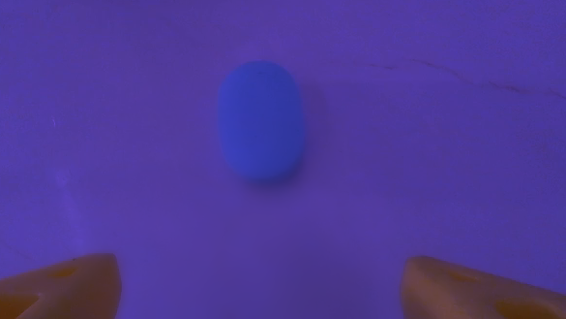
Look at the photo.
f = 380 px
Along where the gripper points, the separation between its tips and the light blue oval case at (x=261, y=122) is 3.6 inches.
